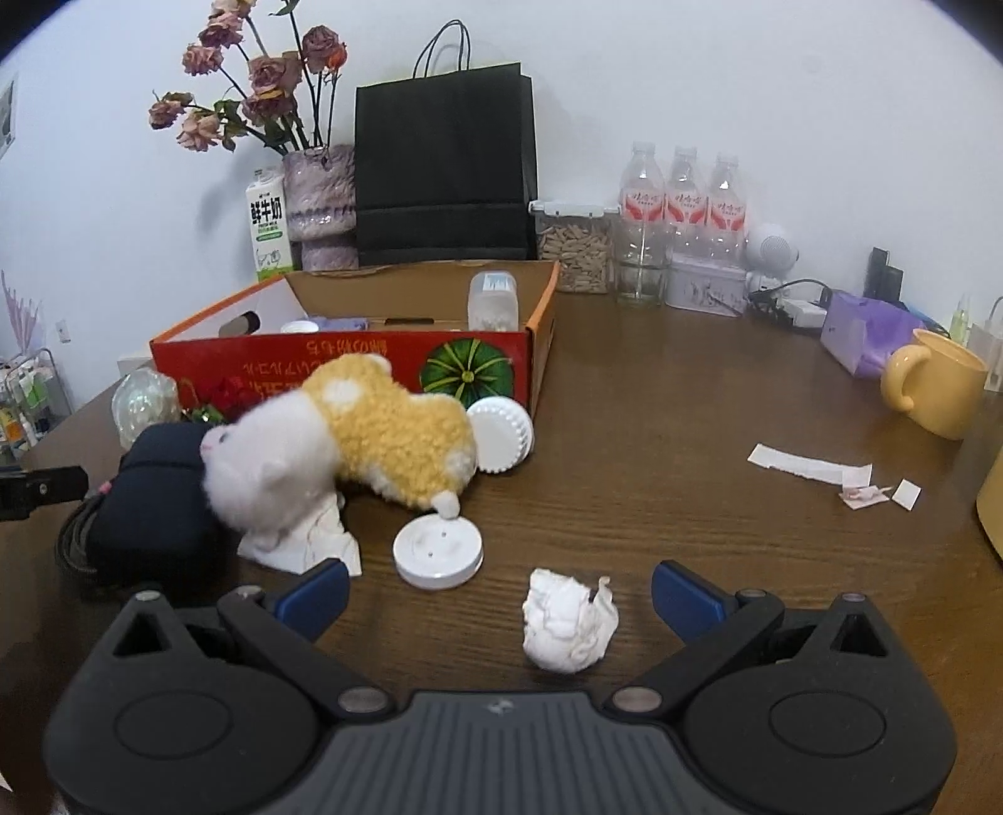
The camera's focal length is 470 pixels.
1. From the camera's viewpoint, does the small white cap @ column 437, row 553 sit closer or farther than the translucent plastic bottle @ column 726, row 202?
closer
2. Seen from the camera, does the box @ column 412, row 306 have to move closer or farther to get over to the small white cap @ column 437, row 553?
closer
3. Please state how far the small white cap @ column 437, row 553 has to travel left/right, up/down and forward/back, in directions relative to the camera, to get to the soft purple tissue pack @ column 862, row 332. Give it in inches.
16.1 inches right, then 6.8 inches up, then 6.6 inches forward
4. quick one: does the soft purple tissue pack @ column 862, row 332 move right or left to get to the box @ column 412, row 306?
left
